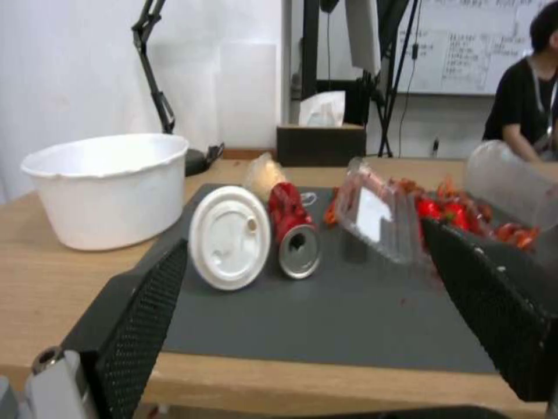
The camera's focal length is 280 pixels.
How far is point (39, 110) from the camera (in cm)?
86.7
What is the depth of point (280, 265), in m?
0.367
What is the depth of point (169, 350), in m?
0.257
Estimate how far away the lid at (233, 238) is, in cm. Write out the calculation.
True span ≈ 8.9 cm
Opposite edges: (189, 238), (270, 238)
Apparent span = 270 − 189 = 81 px
Distance from the camera = focal length × true span / apparent span = 280 × 8.9 / 81 = 30.8 cm
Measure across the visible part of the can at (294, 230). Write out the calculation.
True span ≈ 13.3 cm
Opposite edges: (285, 182), (304, 277)
Apparent span = √((304 − 285)² + (277 − 182)²) = 97 px
